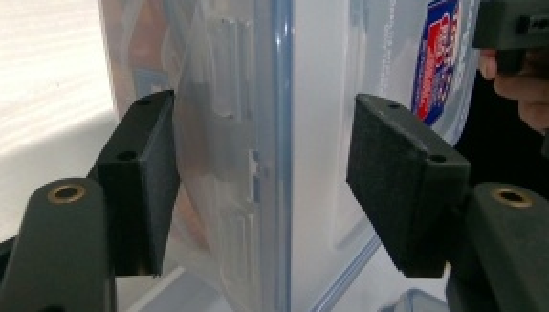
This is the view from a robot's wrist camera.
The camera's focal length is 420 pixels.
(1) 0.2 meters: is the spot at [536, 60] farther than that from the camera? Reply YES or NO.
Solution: YES
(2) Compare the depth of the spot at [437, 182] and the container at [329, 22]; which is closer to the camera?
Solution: The spot at [437, 182]
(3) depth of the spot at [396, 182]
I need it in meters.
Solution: 0.094 meters
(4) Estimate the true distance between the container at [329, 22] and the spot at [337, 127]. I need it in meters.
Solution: 0.039 meters
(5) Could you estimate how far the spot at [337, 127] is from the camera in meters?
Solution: 0.143 meters
